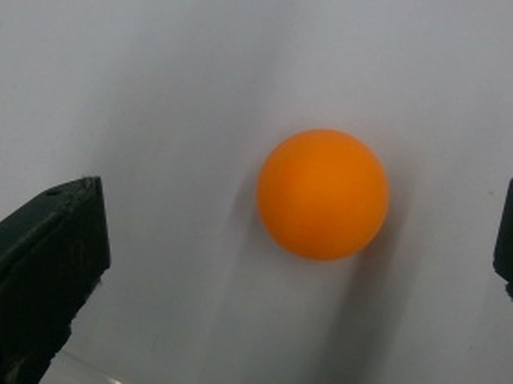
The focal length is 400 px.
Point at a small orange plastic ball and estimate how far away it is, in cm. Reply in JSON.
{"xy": [323, 194], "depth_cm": 10.6}
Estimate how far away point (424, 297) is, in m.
0.131
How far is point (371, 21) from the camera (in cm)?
14.6
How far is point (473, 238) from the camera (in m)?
0.130
